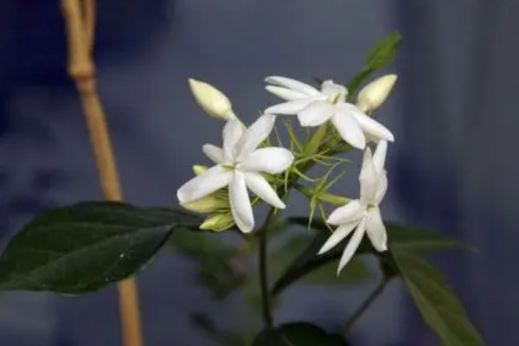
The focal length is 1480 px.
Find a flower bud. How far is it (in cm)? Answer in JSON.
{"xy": [212, 100], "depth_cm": 42.1}
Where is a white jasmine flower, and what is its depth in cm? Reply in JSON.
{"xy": [362, 208], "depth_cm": 40.9}
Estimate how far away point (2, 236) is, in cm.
60.9
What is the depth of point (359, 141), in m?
0.399
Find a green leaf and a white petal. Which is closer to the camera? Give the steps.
Green leaf: pixel (335, 253), depth ≈ 48.4 cm
White petal: pixel (240, 203), depth ≈ 40.0 cm
Compare the depths: 40.0 < 48.4
Closer: white petal
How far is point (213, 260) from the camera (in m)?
0.608
